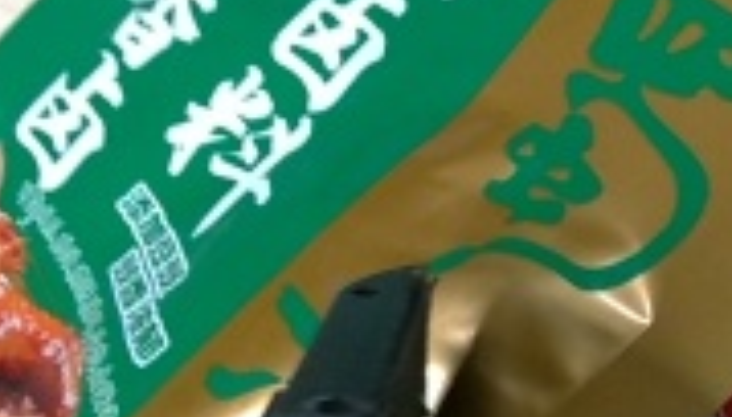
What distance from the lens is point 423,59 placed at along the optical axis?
133 mm

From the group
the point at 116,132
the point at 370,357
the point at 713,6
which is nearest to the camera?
the point at 370,357

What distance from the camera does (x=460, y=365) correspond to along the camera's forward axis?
8.9cm

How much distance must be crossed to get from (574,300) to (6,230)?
0.117 meters

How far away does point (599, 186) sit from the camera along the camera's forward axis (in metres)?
0.105

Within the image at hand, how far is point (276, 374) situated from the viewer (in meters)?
0.099

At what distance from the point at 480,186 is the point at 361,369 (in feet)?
0.152

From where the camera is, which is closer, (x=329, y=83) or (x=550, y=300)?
(x=550, y=300)

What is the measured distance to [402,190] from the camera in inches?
4.88

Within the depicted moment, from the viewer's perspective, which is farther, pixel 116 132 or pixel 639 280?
pixel 116 132

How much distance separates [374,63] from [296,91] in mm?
15

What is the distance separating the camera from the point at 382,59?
5.44 inches

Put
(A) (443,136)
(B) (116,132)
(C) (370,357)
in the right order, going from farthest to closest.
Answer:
1. (B) (116,132)
2. (A) (443,136)
3. (C) (370,357)

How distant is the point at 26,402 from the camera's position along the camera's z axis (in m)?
0.153

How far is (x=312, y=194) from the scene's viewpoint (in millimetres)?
134

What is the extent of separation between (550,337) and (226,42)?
0.281 ft

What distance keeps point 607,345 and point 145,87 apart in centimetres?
10.3

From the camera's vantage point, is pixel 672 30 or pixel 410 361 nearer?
pixel 410 361

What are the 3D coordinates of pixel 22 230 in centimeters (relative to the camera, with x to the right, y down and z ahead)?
(-6.1, 0.4, 17.4)

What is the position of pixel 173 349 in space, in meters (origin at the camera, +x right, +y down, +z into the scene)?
(-0.028, 0.021, 0.135)

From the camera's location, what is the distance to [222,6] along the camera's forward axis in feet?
0.538

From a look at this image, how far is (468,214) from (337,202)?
0.024m

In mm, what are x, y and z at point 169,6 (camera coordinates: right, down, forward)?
(-35, -37, 172)
